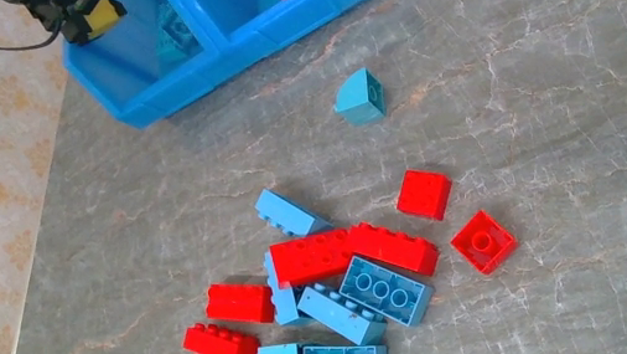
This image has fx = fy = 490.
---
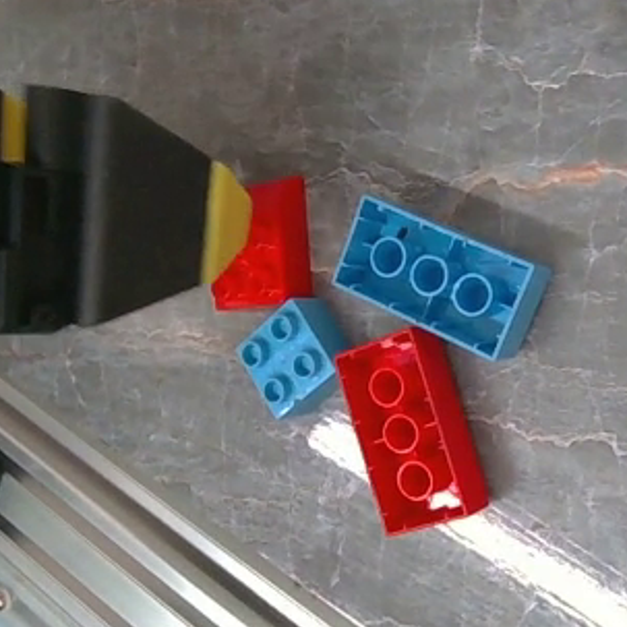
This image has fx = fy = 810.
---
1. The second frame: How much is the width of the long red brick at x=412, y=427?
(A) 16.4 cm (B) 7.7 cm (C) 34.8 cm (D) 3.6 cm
(D)
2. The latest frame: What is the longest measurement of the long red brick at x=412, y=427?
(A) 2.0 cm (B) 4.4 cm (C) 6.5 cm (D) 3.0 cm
(C)
